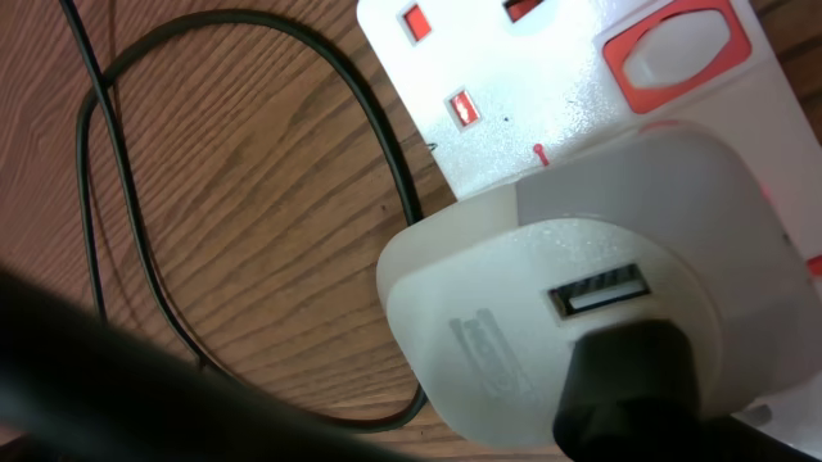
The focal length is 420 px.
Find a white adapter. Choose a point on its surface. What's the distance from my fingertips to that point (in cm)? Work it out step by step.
Where the fingertips would meet: at (406, 382), depth ≈ 9.5 cm
White adapter: at (635, 236), depth ≈ 5.4 cm
Ahead = object depth - fingertip depth = 5.4 - 9.5 = -4.1 cm
Right of the fingertips ≈ 3.0 cm
Down from the fingertips ≈ -3.4 cm
Straight-line distance = √(ahead² + right² + down²) = √((-4.1)² + 3.0² + (-3.4)²) = 6.1 cm
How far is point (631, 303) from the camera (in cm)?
5.8
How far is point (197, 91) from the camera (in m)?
0.173
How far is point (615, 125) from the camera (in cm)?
8.1
